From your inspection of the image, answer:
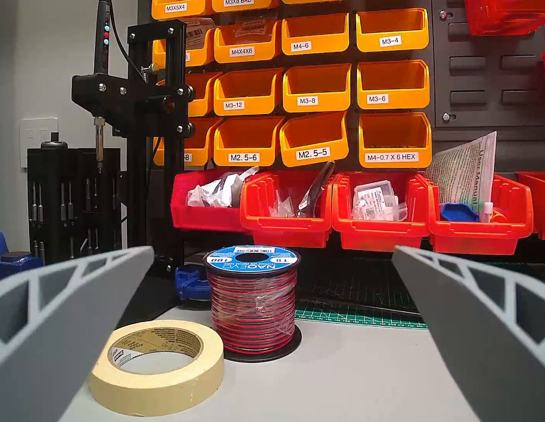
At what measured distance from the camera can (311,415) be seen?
0.942ft

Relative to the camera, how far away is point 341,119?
1.616ft

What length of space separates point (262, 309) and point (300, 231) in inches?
3.96

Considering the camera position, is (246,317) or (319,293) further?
(319,293)

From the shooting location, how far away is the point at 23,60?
0.836 metres

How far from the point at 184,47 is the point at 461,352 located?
50.0 cm

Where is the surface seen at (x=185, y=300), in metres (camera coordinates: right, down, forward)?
(-0.111, 0.117, 0.496)

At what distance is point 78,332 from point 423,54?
1.856ft

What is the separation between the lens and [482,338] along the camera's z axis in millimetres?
77

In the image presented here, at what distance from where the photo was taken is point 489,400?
7.4cm

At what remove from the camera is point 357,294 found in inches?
19.75

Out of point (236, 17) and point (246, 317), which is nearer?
point (246, 317)

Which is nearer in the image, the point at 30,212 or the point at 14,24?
the point at 30,212

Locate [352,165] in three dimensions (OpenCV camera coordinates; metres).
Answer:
(0.111, -0.059, 0.513)

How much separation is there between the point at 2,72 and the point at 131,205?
2.238ft

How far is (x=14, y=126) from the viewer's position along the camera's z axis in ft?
2.855

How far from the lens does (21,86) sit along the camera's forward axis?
0.848 metres
